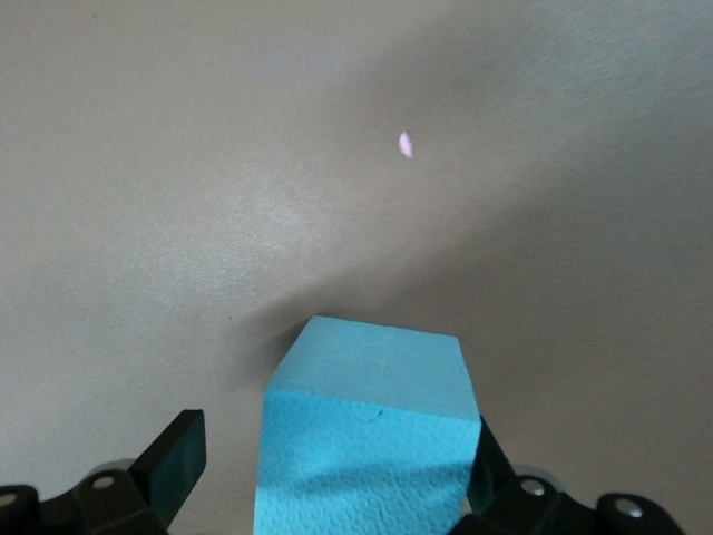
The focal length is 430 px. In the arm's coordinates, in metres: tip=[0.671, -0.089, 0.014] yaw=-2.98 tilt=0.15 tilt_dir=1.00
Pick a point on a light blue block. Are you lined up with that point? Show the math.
Light blue block: pixel (367, 441)
Spot straight below the gripper: (332, 435)
Error right in the image ≈ 0.017 m
Error up in the image ≈ 0.024 m
Image right, in the arm's axes = (cos(yaw), sin(yaw)) = (cos(-2.98), sin(-2.98)) = (-0.987, -0.161)
Image up, in the arm's axes = (-sin(yaw), cos(yaw)) = (0.161, -0.987)
Move = error right × image right + error up × image up = 0.017 × (-0.987, -0.161) + 0.024 × (0.161, -0.987) = (-0.013, -0.026) m
Target = tip + move = (0.671, -0.089) + (-0.013, -0.026) = (0.658, -0.115) m
Distance to move = √((-0.013)² + (-0.026)²) = 0.029 m
Lined up (within 0.02 m)? 0.029 ≥ 0.02, so no
